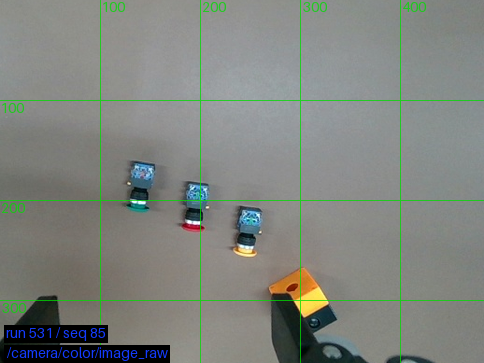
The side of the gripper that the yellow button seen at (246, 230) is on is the right.
